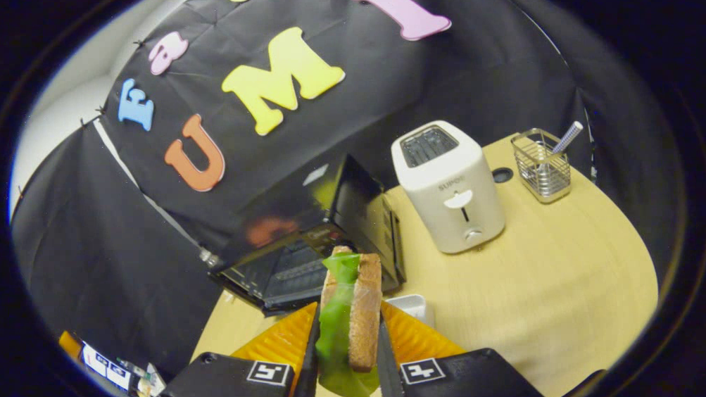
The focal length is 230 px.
Let me know the depth of the sandwich seen at (353, 309). I need it in centimeters. Answer in JSON.
Answer: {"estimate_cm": 10.6}
Checking: how far is the smooth white toaster seen at (448, 186) from my camera right now (centimeters)? Answer in JSON.
Answer: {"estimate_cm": 27.5}
State how much farther from the camera the spot at pixel (283, 284) is than the spot at pixel (342, 378). I need it in centimeters. Answer in JSON.
Answer: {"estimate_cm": 36.8}
Between the smooth white toaster seen at (448, 186) and the sandwich seen at (353, 309), how far is it (centimeters)? Answer in JSON.
Answer: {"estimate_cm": 22.6}
Is the spot at pixel (288, 96) more than 41 cm from where the picture was taken? Answer in JSON.
Answer: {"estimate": true}
Estimate depth: the spot at pixel (310, 385). I need it in centimeters. Answer in JSON.
Answer: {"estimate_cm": 5.8}
Assess if the spot at pixel (253, 379) is at a larger distance from the camera than the spot at pixel (440, 311). Answer in JSON.
Answer: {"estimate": false}
What's the as-the-crow-flies distance from the spot at pixel (440, 311) to the spot at pixel (283, 284) (centimeters)? Answer in JSON.
Answer: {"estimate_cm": 33.7}
